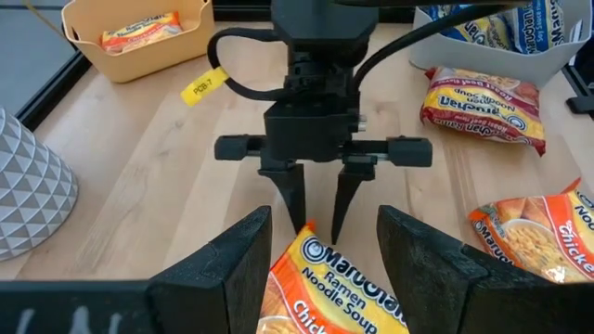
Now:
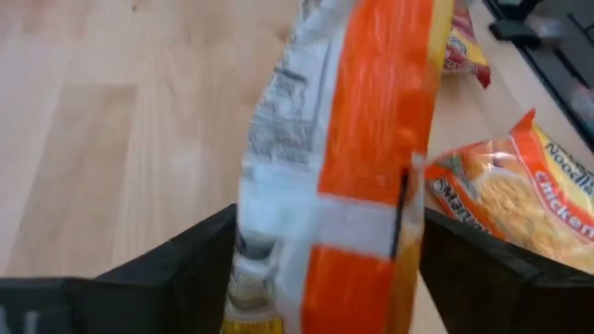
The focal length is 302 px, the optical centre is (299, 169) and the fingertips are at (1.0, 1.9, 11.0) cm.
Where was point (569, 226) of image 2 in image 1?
[581, 269]
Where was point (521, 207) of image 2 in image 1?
[540, 248]
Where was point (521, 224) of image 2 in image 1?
[534, 259]
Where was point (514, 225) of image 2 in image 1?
[529, 259]
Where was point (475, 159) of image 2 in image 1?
[507, 210]
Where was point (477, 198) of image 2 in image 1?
[504, 237]
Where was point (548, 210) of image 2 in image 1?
[565, 254]
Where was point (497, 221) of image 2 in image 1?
[516, 255]
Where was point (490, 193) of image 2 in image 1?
[515, 235]
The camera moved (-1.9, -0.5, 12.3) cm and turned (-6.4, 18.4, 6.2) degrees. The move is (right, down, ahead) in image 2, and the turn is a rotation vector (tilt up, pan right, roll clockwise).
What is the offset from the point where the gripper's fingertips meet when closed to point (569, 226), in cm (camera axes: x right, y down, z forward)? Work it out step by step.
Match in image 1: (581, 269)
Lens distortion: small
With the camera's turn undone = (581, 269) rotated by (6.4, -18.4, -6.2) degrees = (439, 197)
Shift in x = 439 - 569 = -130 px
Pixels from centre = 439 - 299 = 140 px
Depth = (focal length · move right - pixels from centre · move ahead) / shift = (302 · (-1.9) - 140 · 12.3) / (-130) = (-573.8 - 1722) / (-130) = -2295.8 / (-130) = 17.7 cm
Right of the camera ≈ 16.1 cm
Down from the camera ≈ 3.4 cm
Offset = (right, down, depth) - fingertips = (16.1, 3.4, 17.7) - (1.0, 1.9, 11.0) = (15.1, 1.5, 6.7) cm
Would closing now pinch that exact spot? no
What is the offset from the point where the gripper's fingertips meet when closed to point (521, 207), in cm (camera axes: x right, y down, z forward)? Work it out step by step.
Match in image 1: (540, 248)
Lens distortion: small
With the camera's turn undone = (540, 248) rotated by (6.4, -18.4, -6.2) degrees = (412, 186)
Shift in x = 412 - 521 = -109 px
Pixels from centre = 412 - 299 = 113 px
Depth = (focal length · move right - pixels from centre · move ahead) / shift = (302 · (-1.9) - 113 · 12.3) / (-109) = (-573.8 - 1389.9) / (-109) = -1963.7 / (-109) = 18.0 cm
Right of the camera ≈ 13.4 cm
Down from the camera ≈ 2.3 cm
Offset = (right, down, depth) - fingertips = (13.4, 2.3, 18.0) - (1.0, 1.9, 11.0) = (12.4, 0.4, 7.0) cm
Would closing now pinch that exact spot? no
